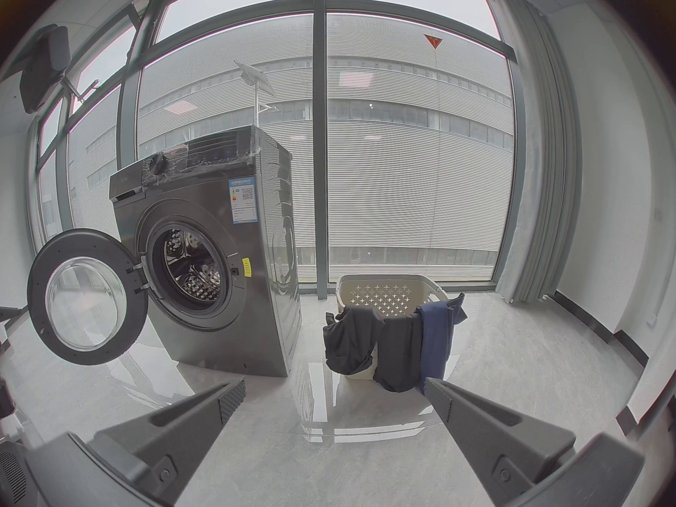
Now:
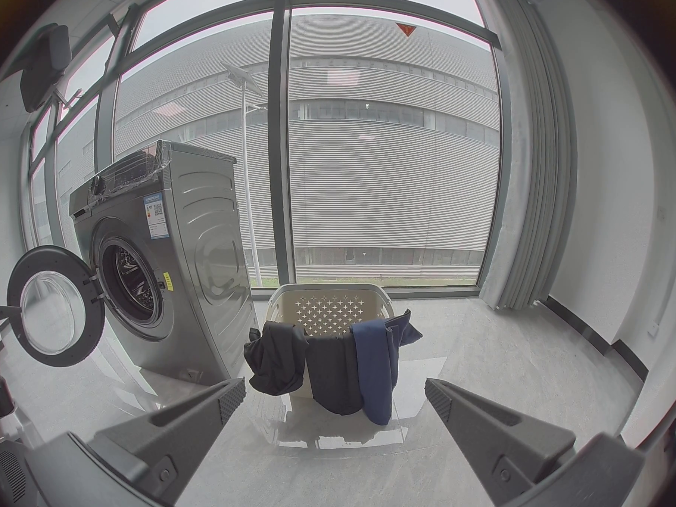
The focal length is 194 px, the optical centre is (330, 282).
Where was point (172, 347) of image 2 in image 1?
[232, 336]
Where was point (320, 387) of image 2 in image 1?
[387, 365]
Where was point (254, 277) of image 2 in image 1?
hidden
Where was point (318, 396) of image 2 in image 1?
[378, 376]
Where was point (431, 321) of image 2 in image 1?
hidden
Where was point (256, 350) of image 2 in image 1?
[336, 332]
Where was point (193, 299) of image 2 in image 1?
[270, 286]
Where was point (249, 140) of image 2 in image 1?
[288, 138]
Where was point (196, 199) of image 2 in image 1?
[272, 189]
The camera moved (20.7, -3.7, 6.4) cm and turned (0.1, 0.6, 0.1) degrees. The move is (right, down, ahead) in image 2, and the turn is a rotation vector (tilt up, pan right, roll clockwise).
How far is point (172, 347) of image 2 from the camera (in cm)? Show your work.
Same point in image 1: (232, 336)
Lens distortion: too large to triangulate
Depth: about 54.6 cm
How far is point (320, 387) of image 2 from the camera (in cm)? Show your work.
Same point in image 1: (387, 365)
Lens distortion: too large to triangulate
Depth: about 52.3 cm
